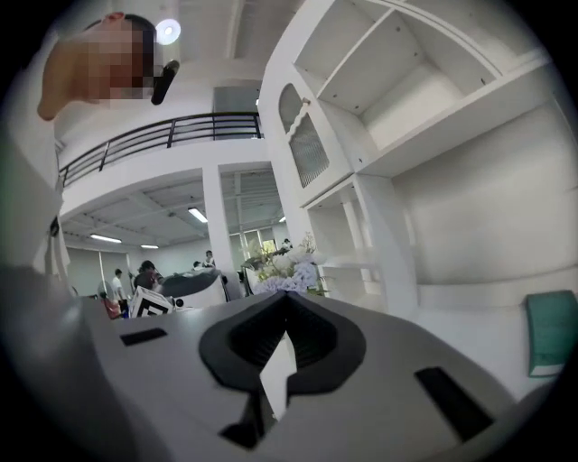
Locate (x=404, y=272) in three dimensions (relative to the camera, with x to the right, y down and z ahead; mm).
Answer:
(352, 137, 333)

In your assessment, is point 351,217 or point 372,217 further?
point 351,217

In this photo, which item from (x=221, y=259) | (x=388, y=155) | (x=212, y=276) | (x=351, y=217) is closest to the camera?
(x=388, y=155)

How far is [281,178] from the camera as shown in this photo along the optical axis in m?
1.564

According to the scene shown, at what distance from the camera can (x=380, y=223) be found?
32.6cm

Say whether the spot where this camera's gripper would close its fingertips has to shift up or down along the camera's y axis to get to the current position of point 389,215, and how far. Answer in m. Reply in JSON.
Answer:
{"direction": "up", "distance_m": 0.090}

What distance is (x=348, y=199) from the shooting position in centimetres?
56.1

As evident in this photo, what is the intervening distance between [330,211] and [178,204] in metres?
3.228

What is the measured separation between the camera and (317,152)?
419mm

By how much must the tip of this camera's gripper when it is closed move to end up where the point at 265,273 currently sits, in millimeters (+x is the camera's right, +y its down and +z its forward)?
(-39, 39, 153)

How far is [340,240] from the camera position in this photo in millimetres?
596

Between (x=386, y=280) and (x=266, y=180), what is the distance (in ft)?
9.179

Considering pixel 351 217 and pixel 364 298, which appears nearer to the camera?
pixel 364 298

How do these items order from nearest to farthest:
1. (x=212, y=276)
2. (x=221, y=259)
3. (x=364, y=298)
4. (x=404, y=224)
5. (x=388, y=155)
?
(x=388, y=155), (x=404, y=224), (x=364, y=298), (x=212, y=276), (x=221, y=259)

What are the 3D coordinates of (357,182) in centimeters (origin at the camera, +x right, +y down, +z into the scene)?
(17.7, -11.7, 32.4)

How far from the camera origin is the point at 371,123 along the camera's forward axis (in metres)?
0.416

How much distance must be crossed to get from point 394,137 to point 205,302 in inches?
49.63

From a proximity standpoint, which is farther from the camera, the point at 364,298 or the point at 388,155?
the point at 364,298

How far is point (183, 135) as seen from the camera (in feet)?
5.426

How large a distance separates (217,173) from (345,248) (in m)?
1.736

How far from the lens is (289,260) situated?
0.261 meters

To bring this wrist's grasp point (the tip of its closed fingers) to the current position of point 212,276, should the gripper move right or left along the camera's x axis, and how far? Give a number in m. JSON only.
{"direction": "left", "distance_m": 0.538}

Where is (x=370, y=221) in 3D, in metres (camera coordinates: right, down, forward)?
(0.204, -0.015, 0.311)

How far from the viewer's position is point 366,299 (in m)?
0.548

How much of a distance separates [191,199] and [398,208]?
3.347 meters

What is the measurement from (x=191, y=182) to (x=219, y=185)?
1.015 metres

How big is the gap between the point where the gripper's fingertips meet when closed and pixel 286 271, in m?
0.144
